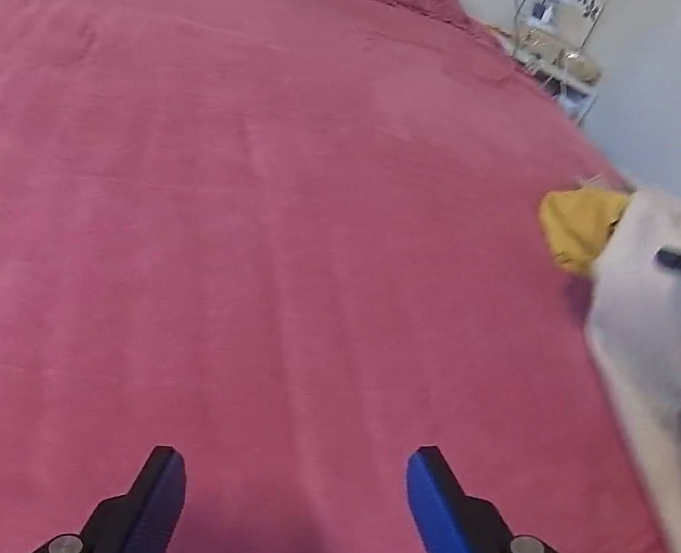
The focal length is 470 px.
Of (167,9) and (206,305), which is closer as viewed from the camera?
(206,305)

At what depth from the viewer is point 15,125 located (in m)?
0.353

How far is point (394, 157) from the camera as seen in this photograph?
50.7 cm

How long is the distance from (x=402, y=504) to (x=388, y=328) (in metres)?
0.127

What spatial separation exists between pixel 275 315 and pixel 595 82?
6.680ft

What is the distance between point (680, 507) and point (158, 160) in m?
0.554

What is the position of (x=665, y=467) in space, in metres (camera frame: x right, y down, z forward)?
(0.298, 0.159, 0.324)

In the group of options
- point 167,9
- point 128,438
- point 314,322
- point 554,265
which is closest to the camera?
point 128,438

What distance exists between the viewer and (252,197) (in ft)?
1.245

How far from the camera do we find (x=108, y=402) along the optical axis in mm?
226

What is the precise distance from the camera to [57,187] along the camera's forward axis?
1.043ft

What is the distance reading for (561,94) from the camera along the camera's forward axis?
5.700 ft

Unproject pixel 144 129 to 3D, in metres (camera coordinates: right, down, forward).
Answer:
(-0.179, -0.141, 0.400)

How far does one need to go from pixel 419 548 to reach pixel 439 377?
0.122 meters

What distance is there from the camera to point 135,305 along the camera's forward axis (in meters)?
0.274

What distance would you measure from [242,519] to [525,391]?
0.771ft

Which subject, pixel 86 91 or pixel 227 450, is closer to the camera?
pixel 227 450

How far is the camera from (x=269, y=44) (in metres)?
0.637

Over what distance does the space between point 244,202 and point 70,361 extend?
191 millimetres

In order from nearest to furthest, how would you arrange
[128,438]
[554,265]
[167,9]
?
1. [128,438]
2. [554,265]
3. [167,9]

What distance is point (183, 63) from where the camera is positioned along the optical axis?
516mm

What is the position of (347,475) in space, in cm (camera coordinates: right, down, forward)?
(0.5, 11.1, 24.8)
